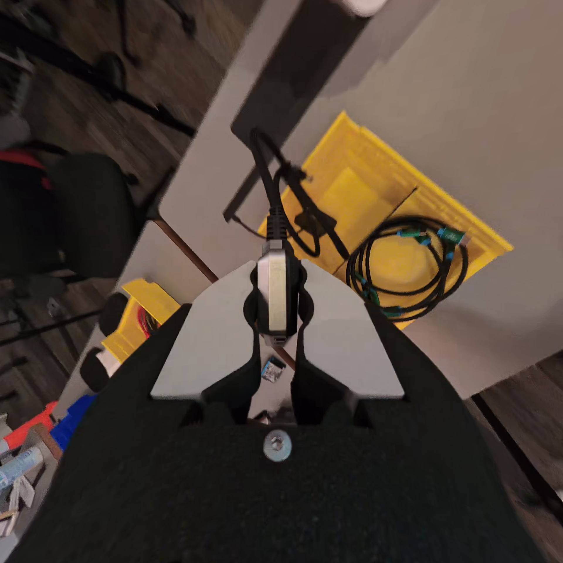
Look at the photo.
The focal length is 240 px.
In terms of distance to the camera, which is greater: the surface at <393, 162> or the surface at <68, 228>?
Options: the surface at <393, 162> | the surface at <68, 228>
the surface at <68, 228>
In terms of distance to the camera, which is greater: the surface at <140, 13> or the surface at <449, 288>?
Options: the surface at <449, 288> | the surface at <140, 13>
the surface at <140, 13>
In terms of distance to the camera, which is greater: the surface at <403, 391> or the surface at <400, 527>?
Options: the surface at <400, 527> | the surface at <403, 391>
the surface at <403, 391>
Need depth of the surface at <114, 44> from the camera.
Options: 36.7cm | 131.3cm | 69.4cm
131.3cm
